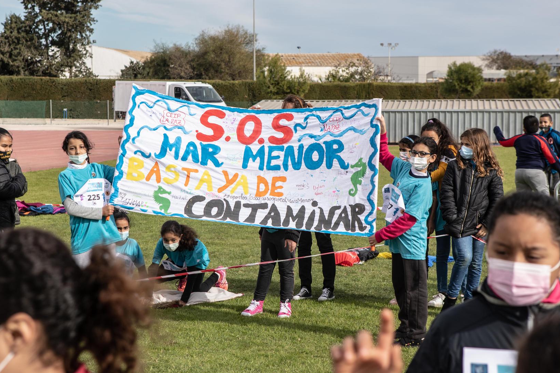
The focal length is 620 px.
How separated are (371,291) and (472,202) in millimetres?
1838

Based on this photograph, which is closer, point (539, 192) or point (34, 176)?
point (539, 192)

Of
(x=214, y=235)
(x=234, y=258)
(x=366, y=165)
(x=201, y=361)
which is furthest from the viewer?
(x=214, y=235)

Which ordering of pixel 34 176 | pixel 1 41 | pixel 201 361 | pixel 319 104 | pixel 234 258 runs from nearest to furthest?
pixel 201 361 < pixel 234 258 < pixel 34 176 < pixel 319 104 < pixel 1 41

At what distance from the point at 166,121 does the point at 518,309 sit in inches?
203

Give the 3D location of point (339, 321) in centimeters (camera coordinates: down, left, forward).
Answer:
(135, -60, 624)

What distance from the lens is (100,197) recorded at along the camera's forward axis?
5.69 metres

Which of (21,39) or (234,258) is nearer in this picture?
(234,258)

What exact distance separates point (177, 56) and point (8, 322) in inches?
2450

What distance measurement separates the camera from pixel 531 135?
10.7m

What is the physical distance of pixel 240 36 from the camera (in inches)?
2489

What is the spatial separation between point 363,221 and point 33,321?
476 cm

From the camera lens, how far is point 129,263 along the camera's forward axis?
617 centimetres

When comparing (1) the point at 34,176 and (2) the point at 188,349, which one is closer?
(2) the point at 188,349

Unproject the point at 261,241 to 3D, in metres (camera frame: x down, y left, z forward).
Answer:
(0.56, 0.18, 6.34)

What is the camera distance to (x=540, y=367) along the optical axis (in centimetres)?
129

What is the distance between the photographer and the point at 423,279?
5.43 meters

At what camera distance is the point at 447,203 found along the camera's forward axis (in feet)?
20.5

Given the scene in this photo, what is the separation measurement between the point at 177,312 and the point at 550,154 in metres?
7.04

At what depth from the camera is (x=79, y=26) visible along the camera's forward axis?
58.3 m

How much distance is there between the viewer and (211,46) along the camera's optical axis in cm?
6166

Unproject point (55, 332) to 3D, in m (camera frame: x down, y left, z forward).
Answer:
(0.38, 0.59, 1.62)

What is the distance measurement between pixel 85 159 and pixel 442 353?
4377mm
